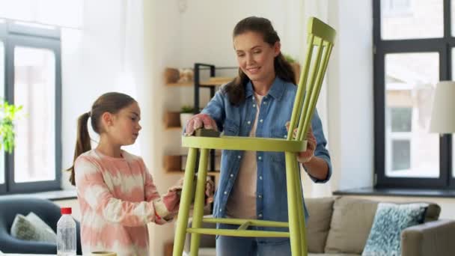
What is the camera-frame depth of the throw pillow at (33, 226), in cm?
481.6
